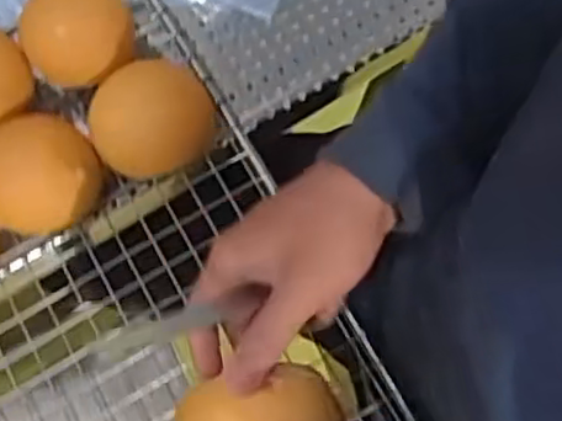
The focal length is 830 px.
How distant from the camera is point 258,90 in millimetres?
599

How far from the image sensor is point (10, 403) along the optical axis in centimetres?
51.3

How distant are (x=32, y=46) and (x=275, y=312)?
26.5 cm

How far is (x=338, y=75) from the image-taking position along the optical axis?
608 mm

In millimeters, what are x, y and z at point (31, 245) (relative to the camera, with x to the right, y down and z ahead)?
(-168, 23, 544)

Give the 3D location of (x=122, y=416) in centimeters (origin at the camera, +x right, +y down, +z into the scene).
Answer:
(-10.0, 12.9, 52.0)

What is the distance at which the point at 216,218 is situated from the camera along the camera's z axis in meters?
0.552

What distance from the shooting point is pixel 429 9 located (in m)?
0.624

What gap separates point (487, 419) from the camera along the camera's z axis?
408 millimetres

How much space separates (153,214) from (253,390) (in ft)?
0.720

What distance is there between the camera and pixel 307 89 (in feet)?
1.975

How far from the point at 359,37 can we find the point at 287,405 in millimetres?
323

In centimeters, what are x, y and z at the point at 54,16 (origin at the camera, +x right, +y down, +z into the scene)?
(-15.0, -12.9, 53.0)

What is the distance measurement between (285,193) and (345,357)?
0.541 feet

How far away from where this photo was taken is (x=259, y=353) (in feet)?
1.273

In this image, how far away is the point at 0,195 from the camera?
507mm

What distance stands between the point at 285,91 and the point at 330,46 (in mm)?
52

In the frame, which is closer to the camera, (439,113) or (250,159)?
(439,113)
